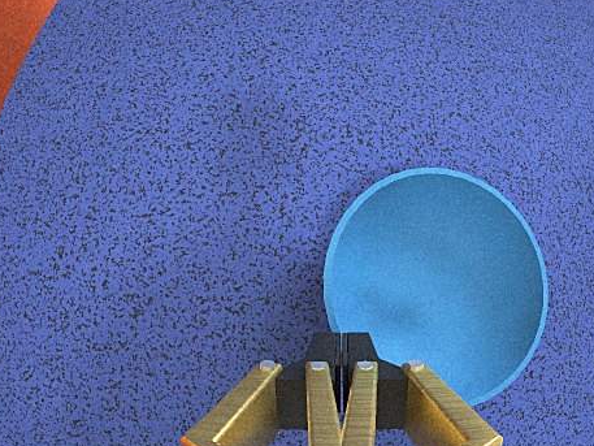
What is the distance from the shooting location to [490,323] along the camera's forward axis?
0.18 meters

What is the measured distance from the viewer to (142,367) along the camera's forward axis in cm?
17.1

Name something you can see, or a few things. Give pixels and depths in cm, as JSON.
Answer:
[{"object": "bowl", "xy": [439, 278], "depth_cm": 18.9}]

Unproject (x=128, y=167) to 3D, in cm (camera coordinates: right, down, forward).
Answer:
(-8.8, -2.8, 19.8)

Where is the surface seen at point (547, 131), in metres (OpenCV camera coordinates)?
(0.165, -0.060, 0.227)

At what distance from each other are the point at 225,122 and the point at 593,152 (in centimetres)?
24.5

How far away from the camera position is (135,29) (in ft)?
0.74

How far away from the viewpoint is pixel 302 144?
20.9 cm

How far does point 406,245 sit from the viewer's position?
19.3 centimetres

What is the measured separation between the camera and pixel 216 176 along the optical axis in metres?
0.20

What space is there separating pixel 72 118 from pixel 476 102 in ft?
0.80

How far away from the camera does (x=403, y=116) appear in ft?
0.72

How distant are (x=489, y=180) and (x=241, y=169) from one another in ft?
0.45

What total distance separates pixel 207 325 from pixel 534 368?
0.17 meters

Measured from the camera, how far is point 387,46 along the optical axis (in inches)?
9.22
